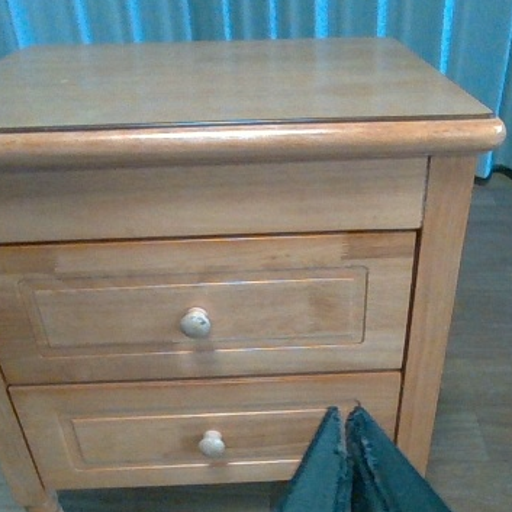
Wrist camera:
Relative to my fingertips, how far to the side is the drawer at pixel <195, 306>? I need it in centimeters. left 8.6 centimeters
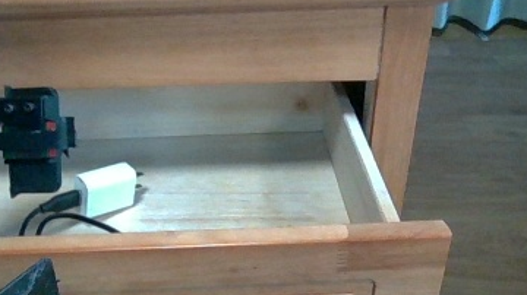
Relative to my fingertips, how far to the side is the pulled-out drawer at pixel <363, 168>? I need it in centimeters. right 8.1 centimeters
